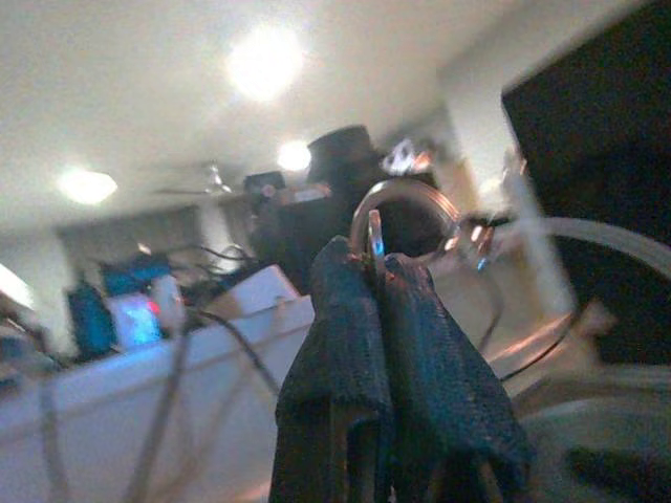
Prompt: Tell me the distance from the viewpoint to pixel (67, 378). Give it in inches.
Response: 16.2 inches

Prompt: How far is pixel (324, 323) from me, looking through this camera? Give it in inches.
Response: 2.8 inches

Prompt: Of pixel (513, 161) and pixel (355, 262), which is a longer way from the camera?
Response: Pixel (513, 161)

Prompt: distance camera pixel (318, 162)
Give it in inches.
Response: 31.3 inches

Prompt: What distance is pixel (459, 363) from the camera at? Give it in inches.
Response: 2.6 inches

